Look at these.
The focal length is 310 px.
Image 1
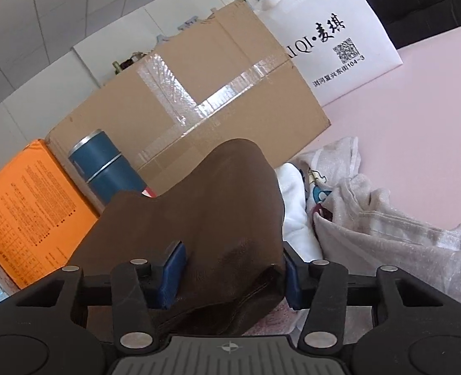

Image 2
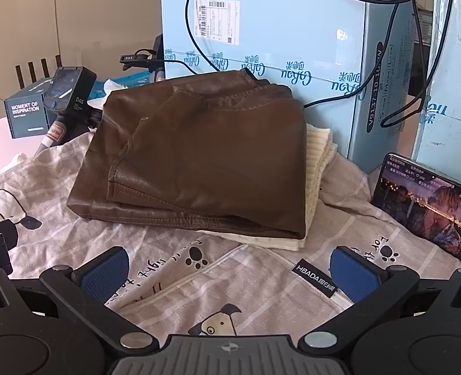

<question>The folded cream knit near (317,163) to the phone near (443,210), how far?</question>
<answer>14.6 centimetres</answer>
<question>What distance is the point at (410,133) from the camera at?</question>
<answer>47.7 centimetres</answer>
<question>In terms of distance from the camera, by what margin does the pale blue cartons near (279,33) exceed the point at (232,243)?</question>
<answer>8.8 centimetres</answer>
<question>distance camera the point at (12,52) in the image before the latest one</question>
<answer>248.2 centimetres</answer>
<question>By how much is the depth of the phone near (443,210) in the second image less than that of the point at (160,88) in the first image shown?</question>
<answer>19.1 centimetres</answer>
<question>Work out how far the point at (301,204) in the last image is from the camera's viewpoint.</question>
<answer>27.4 centimetres</answer>
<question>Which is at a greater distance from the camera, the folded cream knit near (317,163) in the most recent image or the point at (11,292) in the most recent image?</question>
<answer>the folded cream knit near (317,163) in the most recent image</answer>
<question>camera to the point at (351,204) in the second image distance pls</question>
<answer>32.8 centimetres</answer>
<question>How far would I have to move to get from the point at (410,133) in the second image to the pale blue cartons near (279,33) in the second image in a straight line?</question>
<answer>28.9 centimetres</answer>
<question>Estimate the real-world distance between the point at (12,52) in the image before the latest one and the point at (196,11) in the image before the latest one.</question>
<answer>273.9 centimetres</answer>
